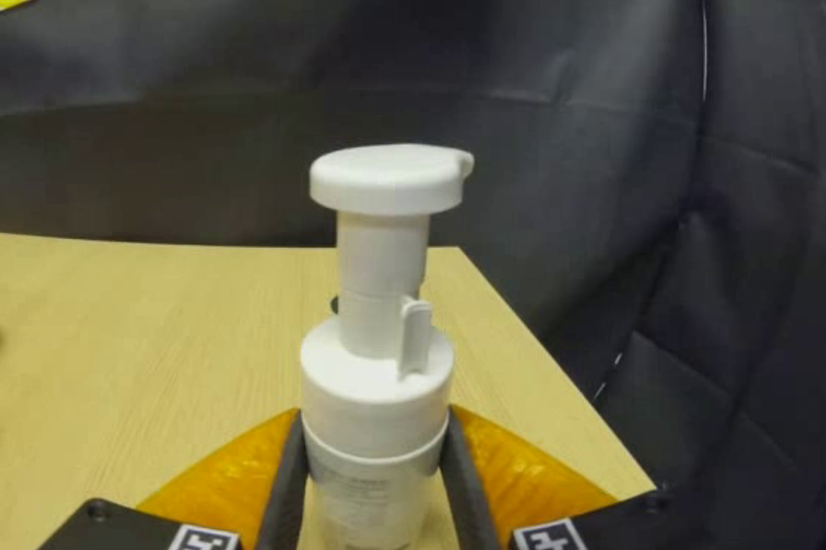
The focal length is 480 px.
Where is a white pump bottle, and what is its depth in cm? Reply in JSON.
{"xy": [376, 388], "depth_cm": 10.6}
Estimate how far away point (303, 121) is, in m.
0.621
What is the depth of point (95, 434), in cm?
26.5
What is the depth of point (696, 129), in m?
0.632
